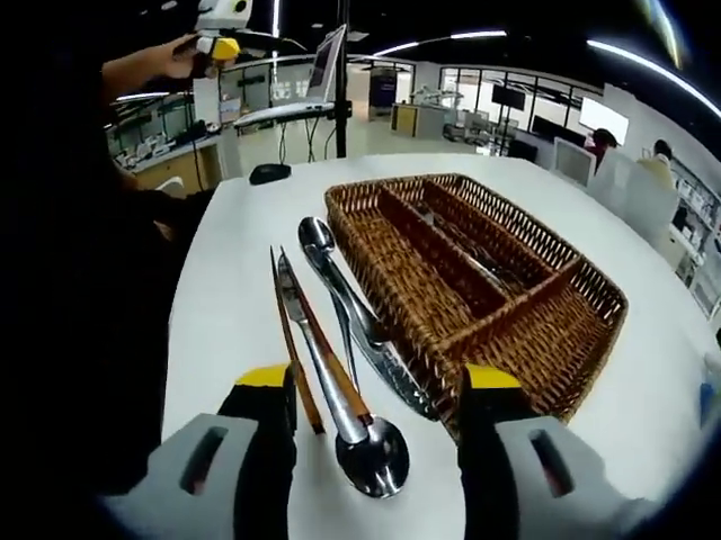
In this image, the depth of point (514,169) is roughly 682 mm.
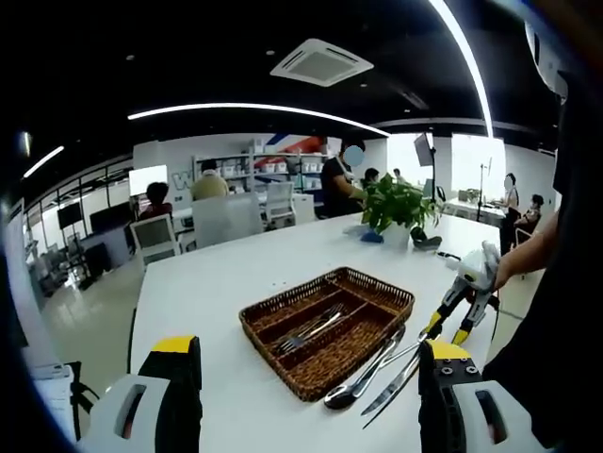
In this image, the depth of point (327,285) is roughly 546 mm.
